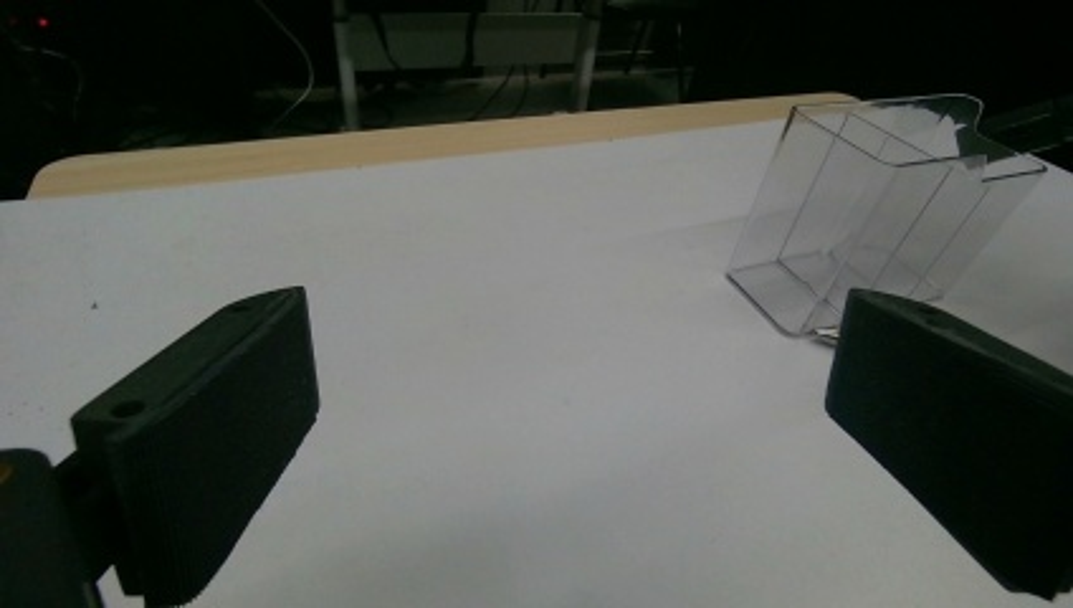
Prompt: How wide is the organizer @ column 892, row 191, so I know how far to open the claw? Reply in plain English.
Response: The width of the organizer @ column 892, row 191 is 0.162 m.

